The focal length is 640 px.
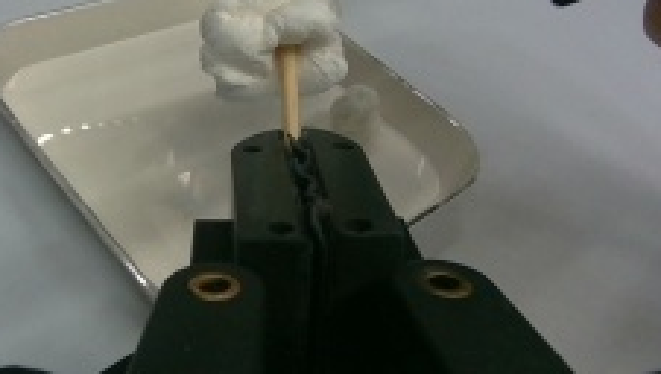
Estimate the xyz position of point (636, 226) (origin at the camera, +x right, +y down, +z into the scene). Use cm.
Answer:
(12.5, 1.6, 28.6)

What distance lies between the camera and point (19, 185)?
0.643ft

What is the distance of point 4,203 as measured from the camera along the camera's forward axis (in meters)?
0.19

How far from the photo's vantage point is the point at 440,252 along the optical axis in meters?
0.24

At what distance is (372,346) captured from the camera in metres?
0.08

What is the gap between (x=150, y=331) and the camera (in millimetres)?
63

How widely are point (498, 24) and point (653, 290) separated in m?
0.18

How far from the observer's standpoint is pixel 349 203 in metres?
0.09

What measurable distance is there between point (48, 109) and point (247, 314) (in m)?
0.18

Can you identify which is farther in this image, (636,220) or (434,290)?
(636,220)

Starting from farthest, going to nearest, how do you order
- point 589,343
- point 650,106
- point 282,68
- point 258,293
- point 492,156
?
point 650,106 → point 492,156 → point 589,343 → point 282,68 → point 258,293

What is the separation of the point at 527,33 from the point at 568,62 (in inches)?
1.12

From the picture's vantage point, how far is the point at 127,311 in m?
0.18

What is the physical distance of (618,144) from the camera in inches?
12.93

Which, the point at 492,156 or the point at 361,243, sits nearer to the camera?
the point at 361,243

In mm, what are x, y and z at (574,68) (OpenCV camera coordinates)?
(131, -65, 370)

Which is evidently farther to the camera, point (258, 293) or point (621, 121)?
point (621, 121)

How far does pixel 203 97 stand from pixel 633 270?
0.592 ft

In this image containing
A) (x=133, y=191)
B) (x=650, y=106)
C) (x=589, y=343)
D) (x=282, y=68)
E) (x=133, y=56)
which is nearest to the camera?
(x=282, y=68)

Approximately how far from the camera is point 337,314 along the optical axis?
0.08 m

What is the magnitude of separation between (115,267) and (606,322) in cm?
17.1

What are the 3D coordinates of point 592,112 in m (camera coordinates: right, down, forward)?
(0.129, -0.038, 0.342)

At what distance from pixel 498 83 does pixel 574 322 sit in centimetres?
13.9
